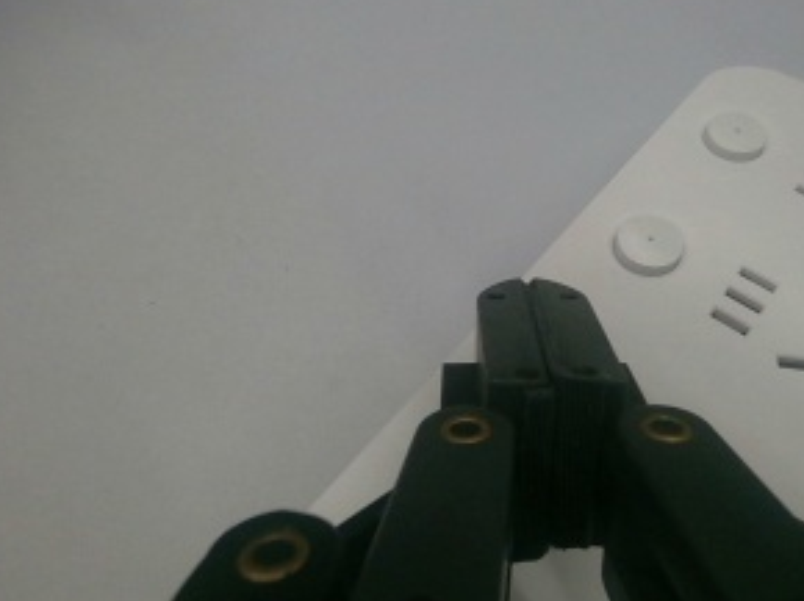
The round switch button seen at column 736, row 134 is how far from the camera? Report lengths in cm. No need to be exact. ~14 centimeters
